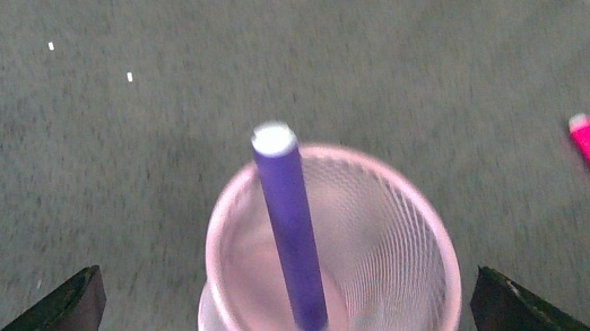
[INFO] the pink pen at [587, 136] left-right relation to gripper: right
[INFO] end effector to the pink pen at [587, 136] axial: 23.7 cm
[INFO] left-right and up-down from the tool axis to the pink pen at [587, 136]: 25.3 cm to the right, 6.4 cm down
